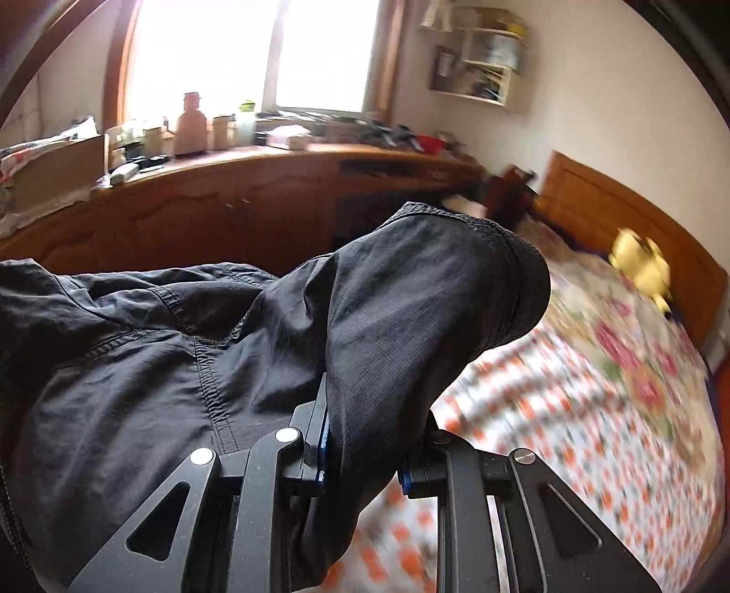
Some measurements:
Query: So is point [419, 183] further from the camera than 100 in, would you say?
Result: no
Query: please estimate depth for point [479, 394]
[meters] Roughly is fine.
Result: roughly 0.49 m
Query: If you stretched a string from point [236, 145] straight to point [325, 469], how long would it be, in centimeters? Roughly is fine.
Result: roughly 126 cm
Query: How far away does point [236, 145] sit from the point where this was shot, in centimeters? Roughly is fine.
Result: roughly 93 cm
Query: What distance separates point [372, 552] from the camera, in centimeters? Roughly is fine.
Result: roughly 25 cm
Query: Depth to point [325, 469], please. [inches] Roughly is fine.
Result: roughly 3 in
